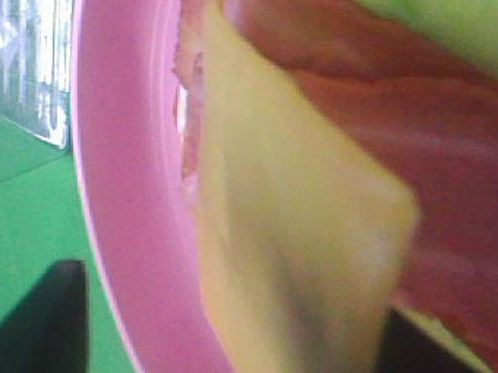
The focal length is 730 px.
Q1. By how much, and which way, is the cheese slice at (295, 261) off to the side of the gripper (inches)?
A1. 0.6 in right.

